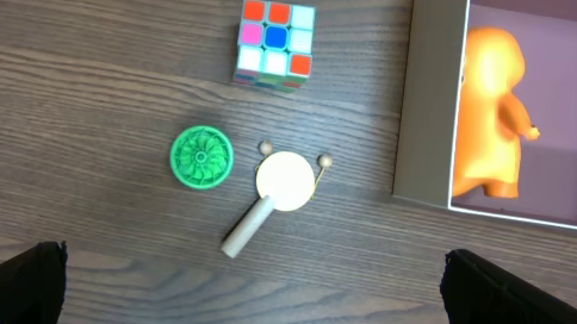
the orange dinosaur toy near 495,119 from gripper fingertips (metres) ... 0.269
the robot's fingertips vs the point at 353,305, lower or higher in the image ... higher
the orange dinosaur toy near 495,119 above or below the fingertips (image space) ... above
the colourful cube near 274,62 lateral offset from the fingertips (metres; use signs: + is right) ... 0.014
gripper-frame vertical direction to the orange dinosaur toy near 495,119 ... down
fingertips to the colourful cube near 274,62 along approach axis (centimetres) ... 21.1
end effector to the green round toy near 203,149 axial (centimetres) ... 20.4
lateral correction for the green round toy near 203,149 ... left
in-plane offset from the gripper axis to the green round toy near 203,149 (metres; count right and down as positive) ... (-0.043, 0.085)
